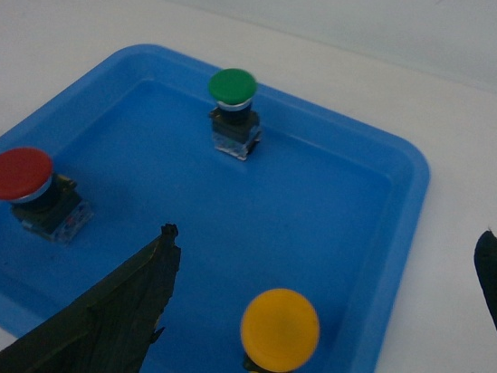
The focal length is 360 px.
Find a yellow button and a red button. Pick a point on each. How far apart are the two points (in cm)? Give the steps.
Yellow button: at (279, 329), depth ≈ 17.7 cm
Red button: at (23, 175), depth ≈ 22.2 cm
Offset in the image plane ≈ 17.6 cm
Depth offset = 22.2 - 17.7 = 4.5 cm
Straight-line distance = √(offset in the image plane² + depth offset²) = √(17.6² + 4.5²) = 18.2 cm
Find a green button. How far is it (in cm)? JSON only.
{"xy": [232, 87], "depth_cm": 27.9}
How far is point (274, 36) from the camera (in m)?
0.462
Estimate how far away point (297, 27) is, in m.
0.480
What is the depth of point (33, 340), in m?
0.062
